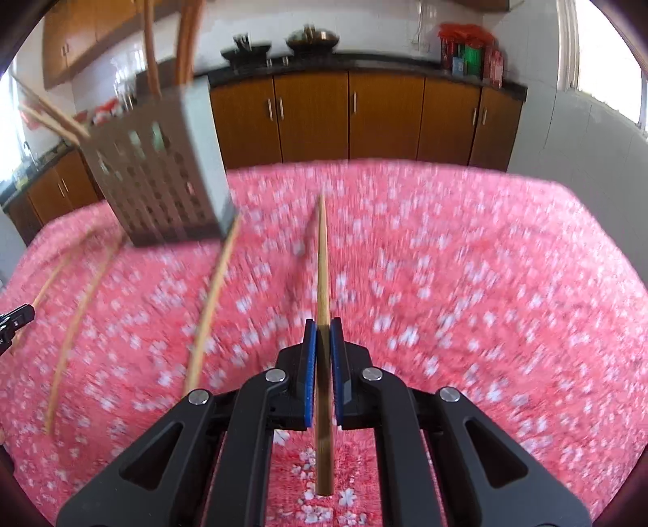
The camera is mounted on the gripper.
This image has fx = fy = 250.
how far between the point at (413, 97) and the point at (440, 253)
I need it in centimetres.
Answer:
127.0 centimetres
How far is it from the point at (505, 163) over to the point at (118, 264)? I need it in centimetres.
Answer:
195.8 centimetres
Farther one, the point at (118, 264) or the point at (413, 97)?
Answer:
the point at (413, 97)
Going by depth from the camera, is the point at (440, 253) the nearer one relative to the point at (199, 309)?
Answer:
no
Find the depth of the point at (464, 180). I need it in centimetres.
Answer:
30.2 centimetres
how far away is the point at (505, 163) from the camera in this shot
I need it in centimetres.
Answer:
129.0 centimetres
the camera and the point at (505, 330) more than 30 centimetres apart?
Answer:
no
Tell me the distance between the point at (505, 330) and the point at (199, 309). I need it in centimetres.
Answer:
22.2 centimetres
